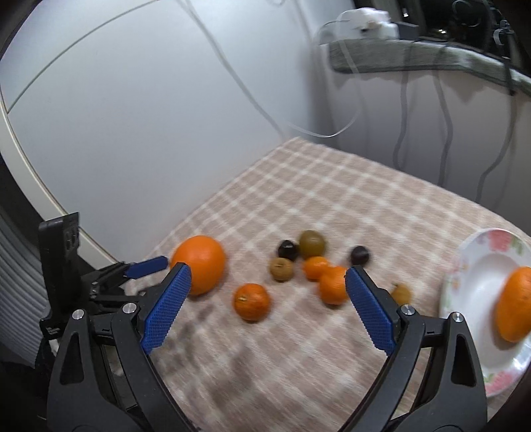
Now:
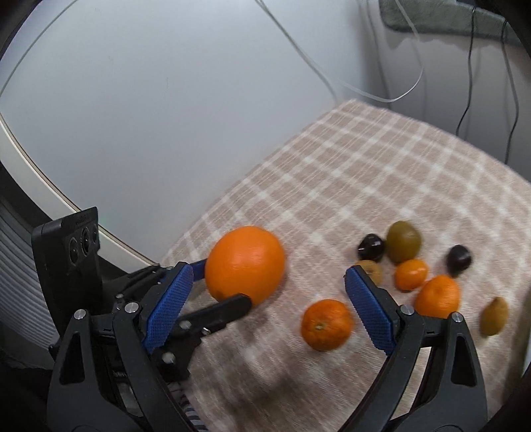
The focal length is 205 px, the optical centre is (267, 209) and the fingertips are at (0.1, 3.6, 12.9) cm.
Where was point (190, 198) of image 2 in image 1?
[161, 218]
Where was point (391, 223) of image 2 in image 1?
[302, 232]
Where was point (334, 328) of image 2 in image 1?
[254, 300]
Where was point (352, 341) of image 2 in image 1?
[273, 315]
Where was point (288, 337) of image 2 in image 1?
[227, 315]
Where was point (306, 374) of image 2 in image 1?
[241, 341]
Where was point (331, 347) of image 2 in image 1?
[257, 320]
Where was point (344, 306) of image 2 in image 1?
[262, 287]
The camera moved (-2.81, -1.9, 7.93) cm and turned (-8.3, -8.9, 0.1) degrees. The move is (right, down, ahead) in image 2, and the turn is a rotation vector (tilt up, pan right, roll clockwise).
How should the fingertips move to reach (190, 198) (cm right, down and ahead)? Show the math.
Same point in image 1: (161, 218)
Lens distortion: too large to triangulate
Depth by eye ≈ 28.7 cm
Right of the camera ≈ -11.2 cm
Down from the camera ≈ -1.6 cm
Offset = (right, down, depth) - fingertips = (-11.2, -1.6, 28.7) - (0.1, 3.6, 12.9) = (-11.3, -5.2, 15.8) cm
Is that point where the fingertips would close? no
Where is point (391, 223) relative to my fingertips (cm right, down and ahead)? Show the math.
Same point in image 1: (302, 232)
Lens distortion: too large to triangulate
Depth by eye ≈ 16.6 cm
Right of the camera ≈ 11.6 cm
Down from the camera ≈ 1.3 cm
Offset = (right, down, depth) - fingertips = (11.6, 1.3, 16.6) - (0.1, 3.6, 12.9) = (11.5, -2.3, 3.7) cm
Is that point where the fingertips would close? no
